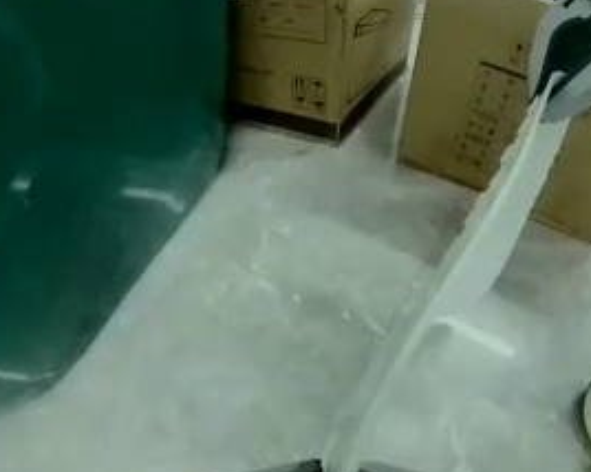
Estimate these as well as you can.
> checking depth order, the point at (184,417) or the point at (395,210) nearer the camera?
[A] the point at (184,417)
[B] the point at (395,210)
[A] the point at (184,417)
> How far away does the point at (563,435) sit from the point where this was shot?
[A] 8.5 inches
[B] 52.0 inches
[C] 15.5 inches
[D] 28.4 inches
[C] 15.5 inches
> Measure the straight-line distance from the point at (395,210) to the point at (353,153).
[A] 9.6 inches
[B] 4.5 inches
[A] 9.6 inches
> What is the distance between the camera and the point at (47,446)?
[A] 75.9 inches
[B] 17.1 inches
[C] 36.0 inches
[B] 17.1 inches
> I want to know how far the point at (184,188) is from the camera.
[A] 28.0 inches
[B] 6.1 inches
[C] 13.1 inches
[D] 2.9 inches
[A] 28.0 inches
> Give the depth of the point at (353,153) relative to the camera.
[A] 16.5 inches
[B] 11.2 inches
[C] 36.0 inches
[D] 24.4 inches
[C] 36.0 inches
